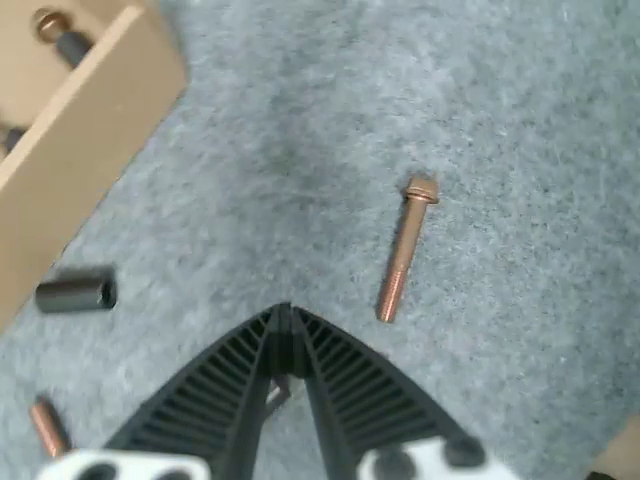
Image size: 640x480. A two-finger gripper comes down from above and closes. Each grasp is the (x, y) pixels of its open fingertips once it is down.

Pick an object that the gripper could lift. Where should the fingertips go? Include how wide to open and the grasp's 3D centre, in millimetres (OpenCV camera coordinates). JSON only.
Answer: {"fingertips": [[384, 219], [437, 230]], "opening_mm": 28, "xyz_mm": [49, -8, 239]}

